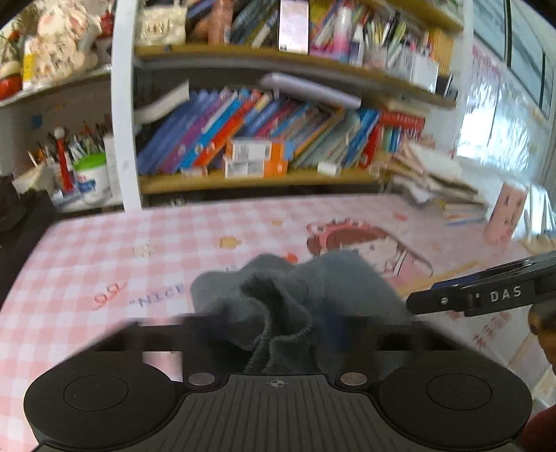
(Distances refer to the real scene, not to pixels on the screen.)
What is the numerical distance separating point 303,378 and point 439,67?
0.942 m

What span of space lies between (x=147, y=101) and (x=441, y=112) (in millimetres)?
936

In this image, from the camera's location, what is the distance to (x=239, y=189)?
584mm

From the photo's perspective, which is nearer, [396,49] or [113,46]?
[113,46]

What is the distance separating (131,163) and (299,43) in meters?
0.443

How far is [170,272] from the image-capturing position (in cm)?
34.0

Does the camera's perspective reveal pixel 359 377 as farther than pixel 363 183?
No

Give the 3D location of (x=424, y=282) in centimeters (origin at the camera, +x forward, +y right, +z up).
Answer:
(36.9, 23.5, -6.7)

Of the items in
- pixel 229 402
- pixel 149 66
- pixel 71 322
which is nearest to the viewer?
pixel 229 402

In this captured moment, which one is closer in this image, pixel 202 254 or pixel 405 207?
pixel 202 254

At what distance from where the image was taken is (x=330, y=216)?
0.533 metres

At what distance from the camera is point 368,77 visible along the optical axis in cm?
53.8

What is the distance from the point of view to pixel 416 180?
2.001ft

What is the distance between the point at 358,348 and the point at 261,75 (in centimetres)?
65.0

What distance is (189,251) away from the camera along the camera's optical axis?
38.5 cm

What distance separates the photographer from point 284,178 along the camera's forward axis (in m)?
0.592

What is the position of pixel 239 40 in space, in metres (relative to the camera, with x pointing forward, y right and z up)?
(0.437, -0.086, 0.433)

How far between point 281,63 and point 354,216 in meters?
0.404

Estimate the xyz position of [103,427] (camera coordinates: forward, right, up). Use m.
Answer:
(0.035, -0.038, -0.040)

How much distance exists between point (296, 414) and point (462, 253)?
56.5 cm

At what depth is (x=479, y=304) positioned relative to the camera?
124 mm

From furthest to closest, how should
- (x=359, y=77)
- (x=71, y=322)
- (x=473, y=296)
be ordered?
(x=359, y=77)
(x=71, y=322)
(x=473, y=296)

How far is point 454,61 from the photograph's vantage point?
565mm
